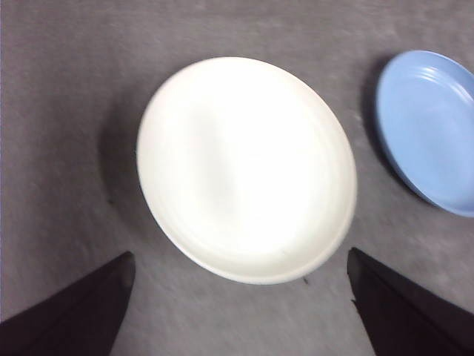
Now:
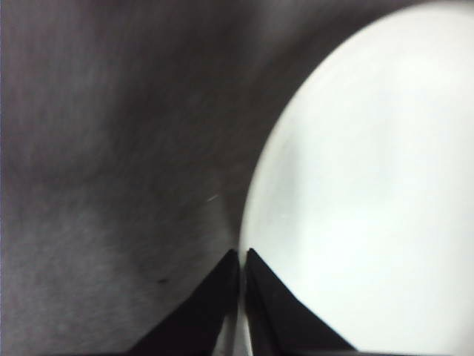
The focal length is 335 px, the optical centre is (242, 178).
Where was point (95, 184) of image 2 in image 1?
[61, 145]
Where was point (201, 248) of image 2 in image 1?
[132, 181]
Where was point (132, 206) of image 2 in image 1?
[86, 158]
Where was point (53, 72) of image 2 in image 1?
[35, 86]
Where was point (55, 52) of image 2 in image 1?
[36, 75]
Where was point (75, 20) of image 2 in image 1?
[49, 60]
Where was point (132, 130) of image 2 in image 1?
[83, 115]
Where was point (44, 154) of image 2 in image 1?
[29, 130]
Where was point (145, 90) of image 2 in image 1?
[91, 94]
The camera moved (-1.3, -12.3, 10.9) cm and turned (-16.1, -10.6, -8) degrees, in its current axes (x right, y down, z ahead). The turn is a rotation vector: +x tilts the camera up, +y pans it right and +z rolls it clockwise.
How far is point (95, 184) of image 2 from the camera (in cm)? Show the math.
Same point in image 1: (61, 145)
Lens distortion: small
Without the rotation = (61, 145) rotated by (16.1, 10.6, 8) degrees = (137, 30)
Shift in y = 30 - 184 = -154 px
Pixels from centre = 30 - 178 = -148 px
Depth = (focal length · move down - pixels from centre · move ahead) / shift = (335 · (-12.3) - (-148) · 10.9) / (-154) = (-4120.5 - (-1613.2)) / (-154) = -2507.3 / (-154) = 16.3 cm
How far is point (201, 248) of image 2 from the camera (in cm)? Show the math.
Same point in image 1: (132, 181)
Lens distortion: small
Without the rotation = (132, 181) rotated by (16.1, 10.6, 8) degrees = (202, 75)
Shift in y = 75 - 248 = -173 px
Pixels from centre = 75 - 178 = -103 px
Depth = (focal length · move down - pixels from centre · move ahead) / shift = (335 · (-12.3) - (-103) · 10.9) / (-173) = (-4120.5 - (-1122.7)) / (-173) = -2997.8 / (-173) = 17.3 cm
